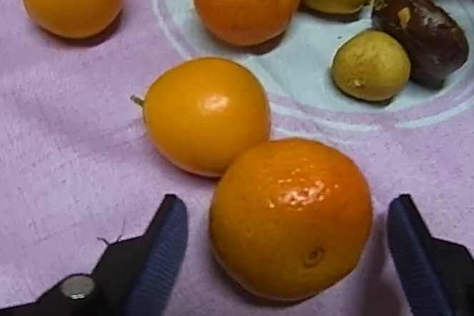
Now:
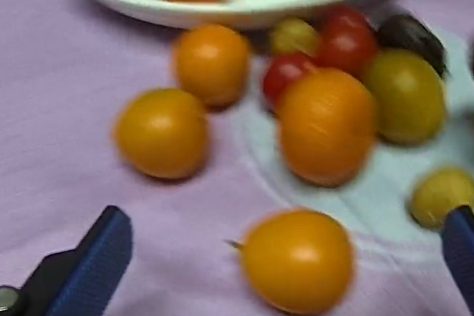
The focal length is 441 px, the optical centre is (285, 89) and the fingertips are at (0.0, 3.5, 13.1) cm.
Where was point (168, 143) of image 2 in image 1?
out of view
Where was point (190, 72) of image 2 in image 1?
out of view
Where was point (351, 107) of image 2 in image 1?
out of view
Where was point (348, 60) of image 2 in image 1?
out of view
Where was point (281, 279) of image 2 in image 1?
[184, 133]
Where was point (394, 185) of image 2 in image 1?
[319, 54]
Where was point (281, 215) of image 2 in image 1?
[187, 63]
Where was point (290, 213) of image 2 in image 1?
[197, 60]
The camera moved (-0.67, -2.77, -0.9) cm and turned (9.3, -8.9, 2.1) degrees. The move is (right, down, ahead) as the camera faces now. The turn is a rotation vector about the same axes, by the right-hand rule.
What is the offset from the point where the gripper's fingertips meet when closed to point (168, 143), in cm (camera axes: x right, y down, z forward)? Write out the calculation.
Same point in image 1: out of view, so can't triangulate
Estimated depth ≈ 16.4 cm
Right of the camera ≈ -4.5 cm
Down from the camera ≈ 2.1 cm
From the fingertips = (right, down, depth) - fingertips = (-4.5, 2.1, 16.4) - (0.0, 3.5, 13.1) = (-4.5, -1.4, 3.3) cm
Between the fingers? no
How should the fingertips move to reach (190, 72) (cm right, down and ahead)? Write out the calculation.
Same point in image 1: out of view, so can't triangulate
Estimated depth ≈ 19.4 cm
Right of the camera = (x - centre x) · depth / focal length = (190 - 285) · 19.4 / 441 = -4.2 cm
Down from the camera = (y - centre y) · depth / focal length = (72 - 89) · 19.4 / 441 = -0.7 cm
From the fingertips = (right, down, depth) - fingertips = (-4.2, -0.7, 19.4) - (0.0, 3.5, 13.1) = (-4.2, -4.2, 6.3) cm
Between the fingers? no
